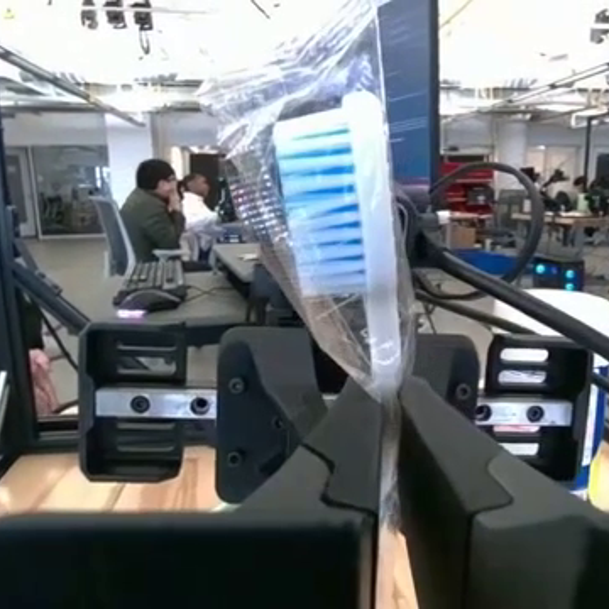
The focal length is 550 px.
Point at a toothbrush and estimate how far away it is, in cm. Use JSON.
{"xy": [330, 151], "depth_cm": 9.5}
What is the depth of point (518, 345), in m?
0.205
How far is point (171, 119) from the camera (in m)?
5.169
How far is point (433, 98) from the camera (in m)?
0.973
